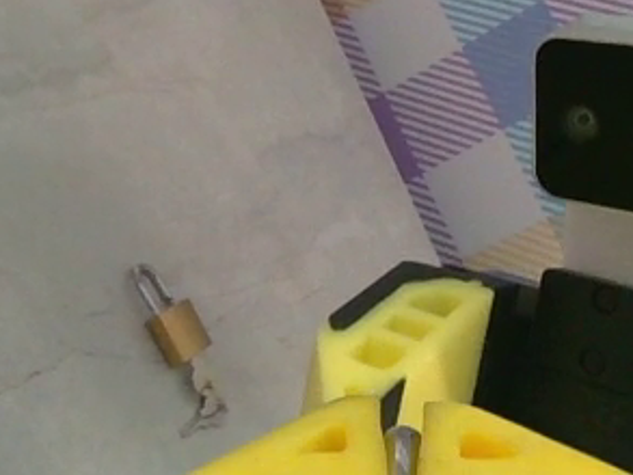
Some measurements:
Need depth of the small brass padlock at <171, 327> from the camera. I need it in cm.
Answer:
38.6
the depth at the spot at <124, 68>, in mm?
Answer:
455
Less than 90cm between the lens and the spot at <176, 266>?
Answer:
Yes
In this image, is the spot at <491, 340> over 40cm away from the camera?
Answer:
No
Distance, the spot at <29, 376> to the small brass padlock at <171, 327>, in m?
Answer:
0.073
